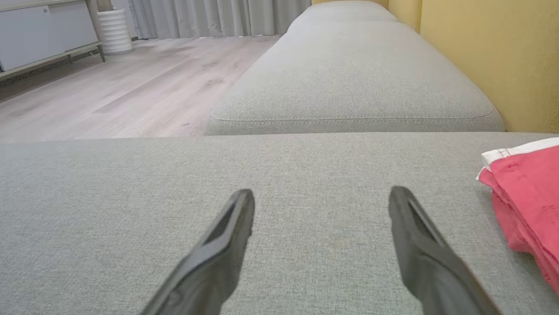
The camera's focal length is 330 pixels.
Where along the depth axis is the surface at <30, 129>, counting from the camera, in mm? A rough figure will do. -> 1675
what is distance of the surface at <114, 265> to the camera
Report lengths in mm. A rough figure will do. -> 237
How far off is the surface at <160, 252> from whoever took this picture, in mm? A rough figure will do. -> 243
